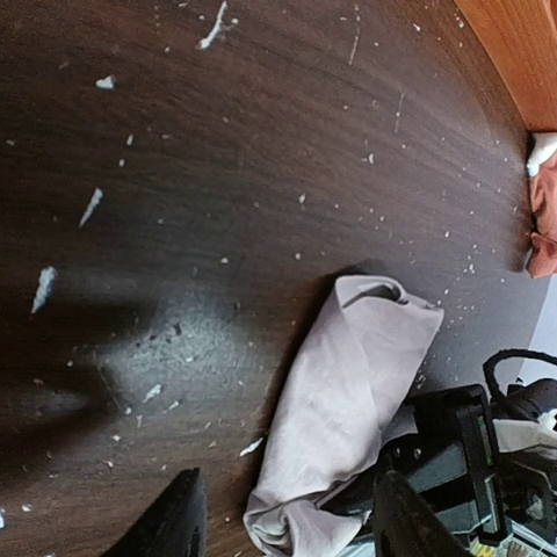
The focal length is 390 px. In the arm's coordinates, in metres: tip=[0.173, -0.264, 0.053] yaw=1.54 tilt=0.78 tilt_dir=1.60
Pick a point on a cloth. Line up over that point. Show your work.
Cloth: pixel (361, 354)
Spot straight below the gripper: (196, 408)
Gap right in the picture ≈ 0.071 m
Gap up in the picture ≈ -0.004 m
Picture right, in the arm's axes = (cos(yaw), sin(yaw)) = (cos(1.54), sin(1.54)) = (0.031, 1.000)
Picture up, in the arm's axes = (-sin(yaw), cos(yaw)) = (-1.000, 0.031)
Move = gap right × picture right + gap up × picture up = 0.071 × (0.031, 1.000) + (-0.004) × (-1.000, 0.031) = (0.006, 0.071) m
Target = tip + move = (0.173, -0.264) + (0.006, 0.071) = (0.179, -0.193) m
Distance to move = √(0.006² + 0.071²) = 0.071 m
Already lined up (within 0.02 m)? 0.071 ≥ 0.02, so no
